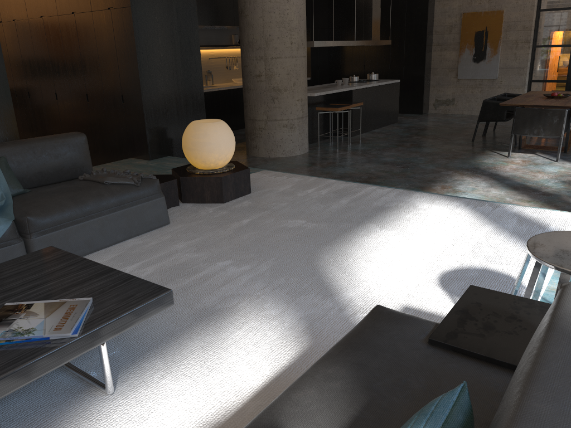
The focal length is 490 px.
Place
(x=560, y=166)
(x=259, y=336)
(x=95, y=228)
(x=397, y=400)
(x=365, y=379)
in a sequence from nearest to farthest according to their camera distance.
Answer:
(x=397, y=400) → (x=365, y=379) → (x=259, y=336) → (x=95, y=228) → (x=560, y=166)

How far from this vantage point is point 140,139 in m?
5.96

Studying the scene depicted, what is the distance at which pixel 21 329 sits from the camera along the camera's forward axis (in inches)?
66.1

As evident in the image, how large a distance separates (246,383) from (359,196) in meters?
2.59

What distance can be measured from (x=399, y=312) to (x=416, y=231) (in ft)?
6.00

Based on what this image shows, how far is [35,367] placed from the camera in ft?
5.11

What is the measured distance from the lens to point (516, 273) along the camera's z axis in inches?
107

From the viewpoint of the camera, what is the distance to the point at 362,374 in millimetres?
1313

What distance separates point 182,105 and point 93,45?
1.25 meters

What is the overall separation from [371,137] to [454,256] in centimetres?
682

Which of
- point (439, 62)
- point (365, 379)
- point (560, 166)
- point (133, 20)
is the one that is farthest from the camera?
point (439, 62)

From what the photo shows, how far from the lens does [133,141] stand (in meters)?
6.04

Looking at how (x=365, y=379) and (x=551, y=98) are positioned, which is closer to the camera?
(x=365, y=379)

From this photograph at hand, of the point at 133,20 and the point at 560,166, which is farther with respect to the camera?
the point at 560,166

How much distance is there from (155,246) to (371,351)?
218cm

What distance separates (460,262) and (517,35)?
33.4ft

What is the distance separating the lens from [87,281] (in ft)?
6.81

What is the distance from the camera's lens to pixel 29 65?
22.8 ft

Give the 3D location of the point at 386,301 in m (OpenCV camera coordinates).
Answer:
(0.51, 0.44, 2.47)

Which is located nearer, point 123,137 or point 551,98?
point 123,137

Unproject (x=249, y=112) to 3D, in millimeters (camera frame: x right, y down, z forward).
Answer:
(-587, -1660, 8068)

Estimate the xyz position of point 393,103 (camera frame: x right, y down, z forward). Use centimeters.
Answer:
(239, -244, 1096)

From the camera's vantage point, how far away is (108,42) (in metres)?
5.81
